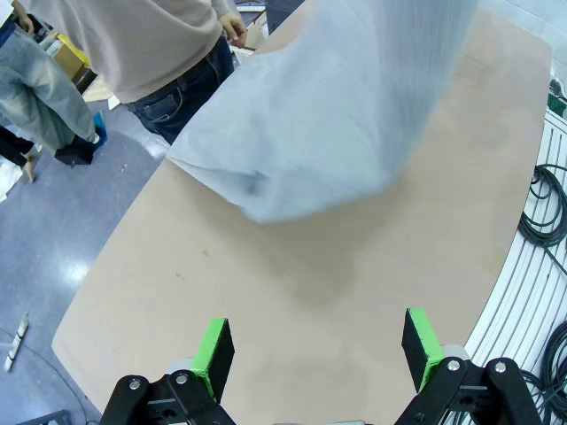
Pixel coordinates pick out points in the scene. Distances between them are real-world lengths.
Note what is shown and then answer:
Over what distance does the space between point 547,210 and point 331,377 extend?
0.572 meters

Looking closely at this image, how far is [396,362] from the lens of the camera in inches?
15.37

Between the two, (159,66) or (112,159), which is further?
(112,159)

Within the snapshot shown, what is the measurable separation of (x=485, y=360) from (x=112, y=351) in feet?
2.229

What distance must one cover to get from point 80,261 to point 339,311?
168.3cm

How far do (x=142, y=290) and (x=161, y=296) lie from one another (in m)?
0.041

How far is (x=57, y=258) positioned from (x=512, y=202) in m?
2.133

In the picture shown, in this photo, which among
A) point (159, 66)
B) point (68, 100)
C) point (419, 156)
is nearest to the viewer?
point (419, 156)

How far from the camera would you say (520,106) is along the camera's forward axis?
463 millimetres

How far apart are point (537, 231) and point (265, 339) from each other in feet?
1.868

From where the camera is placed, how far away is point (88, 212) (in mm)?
1661

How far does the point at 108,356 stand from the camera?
0.470m

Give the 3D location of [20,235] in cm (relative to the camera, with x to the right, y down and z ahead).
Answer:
(-187.7, 14.2, 175.0)

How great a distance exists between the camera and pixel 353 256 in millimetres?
449

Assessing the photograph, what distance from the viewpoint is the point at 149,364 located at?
454mm

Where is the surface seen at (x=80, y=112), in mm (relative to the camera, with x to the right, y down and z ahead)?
(-1274, -658, 1666)

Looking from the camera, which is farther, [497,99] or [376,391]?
[497,99]

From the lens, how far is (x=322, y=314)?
1.417 feet

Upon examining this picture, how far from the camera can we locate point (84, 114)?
1.703 m

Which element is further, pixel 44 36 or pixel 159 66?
pixel 44 36

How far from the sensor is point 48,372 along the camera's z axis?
1386 millimetres

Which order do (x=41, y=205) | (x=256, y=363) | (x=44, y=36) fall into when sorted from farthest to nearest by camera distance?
(x=44, y=36) → (x=41, y=205) → (x=256, y=363)

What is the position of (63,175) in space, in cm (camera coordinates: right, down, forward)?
(-148.7, -27.6, 181.3)
